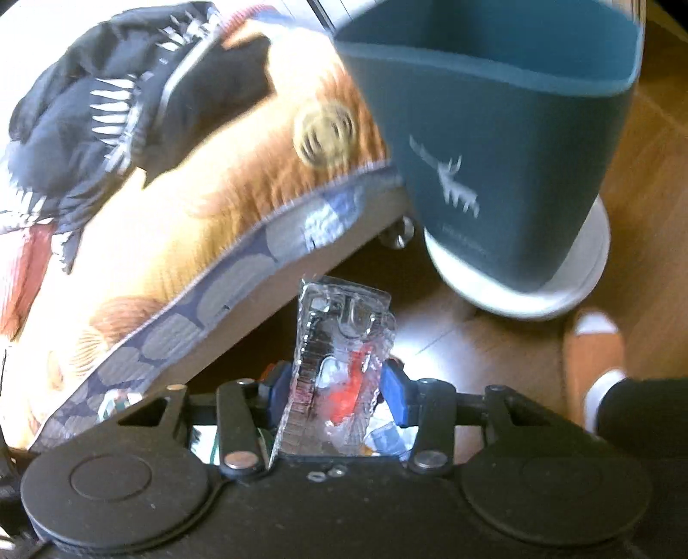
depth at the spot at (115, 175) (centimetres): 40.1
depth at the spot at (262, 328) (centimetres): 69.1
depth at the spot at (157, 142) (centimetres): 36.2
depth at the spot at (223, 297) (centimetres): 39.0
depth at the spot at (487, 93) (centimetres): 12.0
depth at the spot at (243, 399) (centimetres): 8.3
